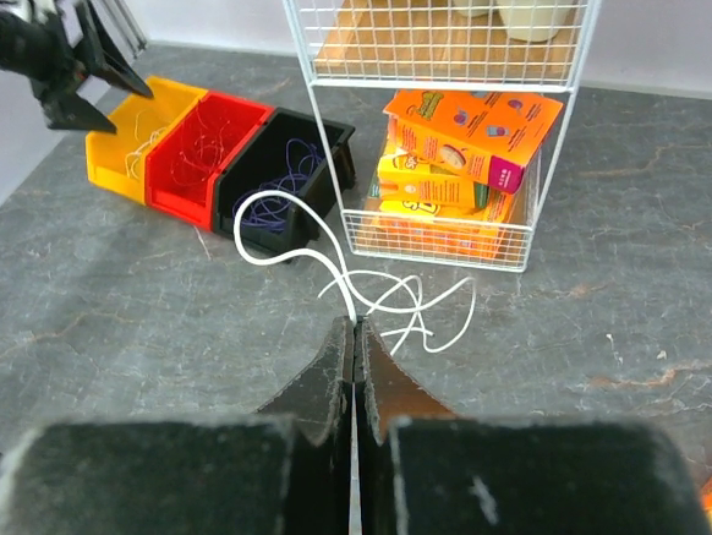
What's the spatial distance between pixel x=92, y=209 and pixel x=569, y=244? In cm, please. A rough figure will do. 65cm.
Checking: how far is pixel x=333, y=388 from my camera right now? In cm, please. A rough figure will do. 9cm.
Determine the distance from pixel x=333, y=388 to pixel x=256, y=361. In cm, please. A rough figure will do. 45cm.
Work out how far pixel x=569, y=244 is from the camera's viewpoint. In cm, please. A rough figure will do. 53cm.
Find the depth of pixel x=92, y=209. In cm, please. A rough figure will do. 70cm.
Length of the straight line joining pixel x=361, y=269 and pixel x=530, y=109? In cm, please. A rough figure will do. 25cm.
What depth would a depth sensor at the camera report for pixel x=256, y=361? In cm, please. A rough figure will do. 52cm.
Say the depth of pixel x=361, y=269. In cm, please. A rough figure will do. 56cm.
